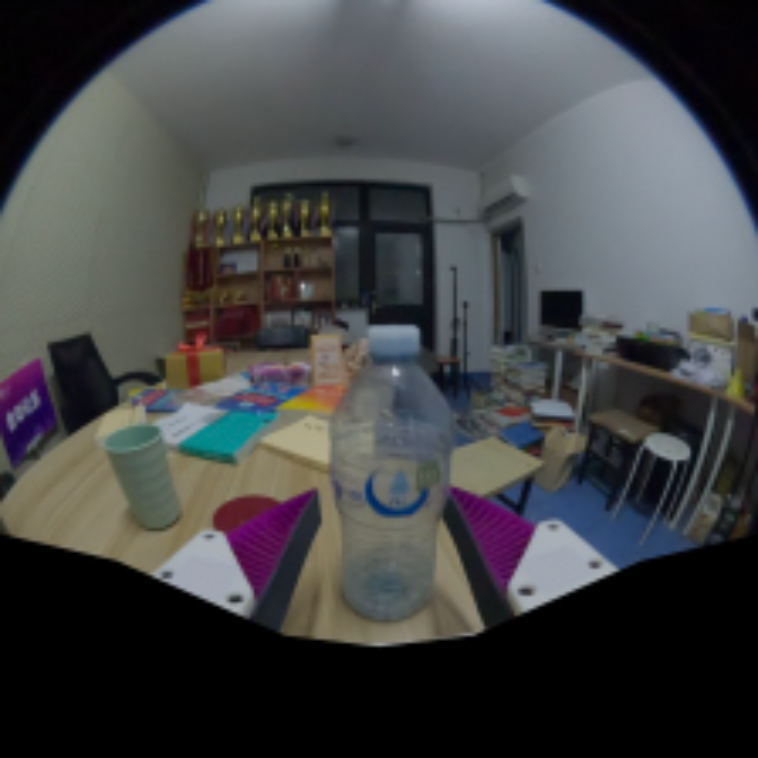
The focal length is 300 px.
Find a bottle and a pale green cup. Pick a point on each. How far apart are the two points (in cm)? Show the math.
Bottle: at (394, 434), depth ~ 12.4 cm
Pale green cup: at (137, 455), depth ~ 19.8 cm
Offset in the image plane ~ 24.1 cm
Depth offset = 19.8 - 12.4 = 7.4 cm
Straight-line distance = sqrt(offset in the image plane**2 + depth offset**2) = sqrt(24.1**2 + 7.4**2) = 25.2 cm
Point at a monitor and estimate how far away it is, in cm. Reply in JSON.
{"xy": [560, 309], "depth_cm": 215.8}
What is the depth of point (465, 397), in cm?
333.3
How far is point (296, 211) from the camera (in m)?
2.984
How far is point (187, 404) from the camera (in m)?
0.602
